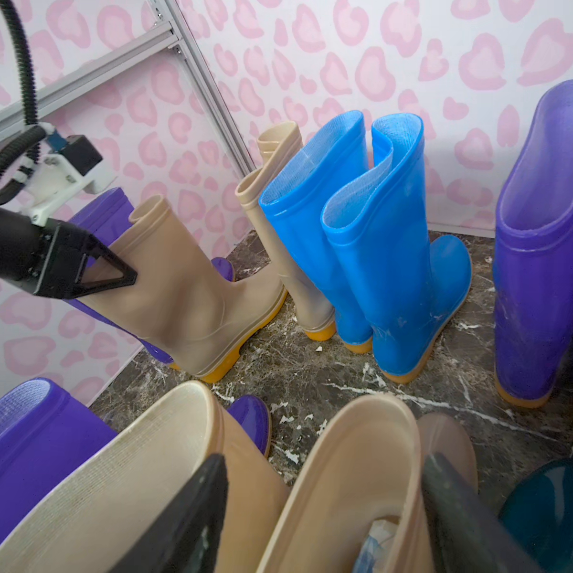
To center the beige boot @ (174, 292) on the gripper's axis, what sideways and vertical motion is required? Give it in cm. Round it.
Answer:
20 left, 11 down
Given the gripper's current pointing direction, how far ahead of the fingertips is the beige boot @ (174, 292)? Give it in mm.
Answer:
321
